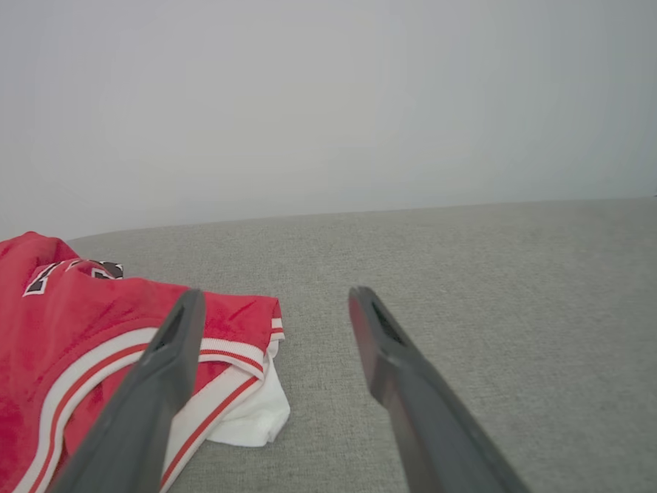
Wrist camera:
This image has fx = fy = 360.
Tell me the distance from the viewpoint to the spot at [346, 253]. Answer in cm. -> 36
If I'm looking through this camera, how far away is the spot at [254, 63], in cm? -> 47
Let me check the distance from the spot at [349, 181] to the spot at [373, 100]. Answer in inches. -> 5
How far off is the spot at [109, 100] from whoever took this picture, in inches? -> 18
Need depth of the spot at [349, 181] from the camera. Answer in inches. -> 23
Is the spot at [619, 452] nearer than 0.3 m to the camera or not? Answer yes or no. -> Yes
